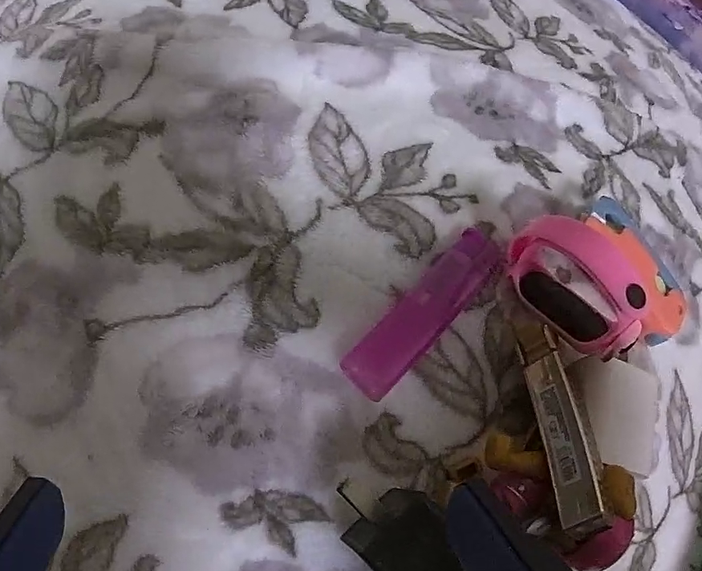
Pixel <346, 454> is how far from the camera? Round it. The camera is separated from pixel <346, 454> by 16 centimeters.
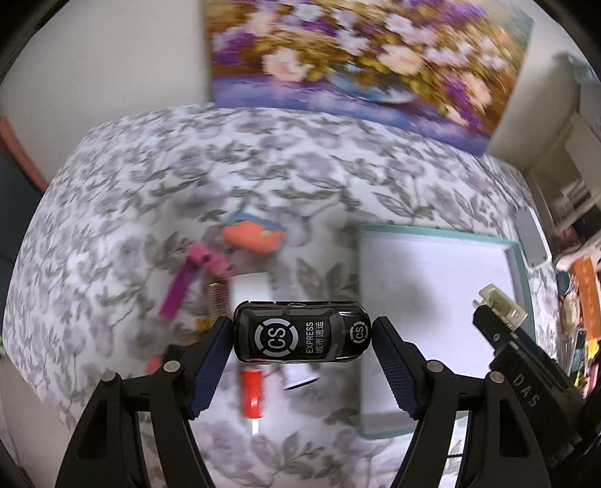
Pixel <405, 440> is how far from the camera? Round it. The camera is separated from pixel <405, 440> by 17 centimeters.
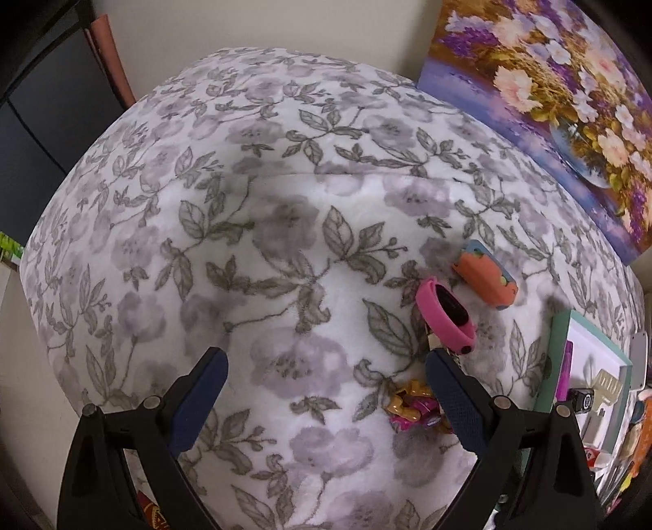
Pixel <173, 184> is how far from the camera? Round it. The camera is separated from pixel <173, 184> by 23 centimeters.
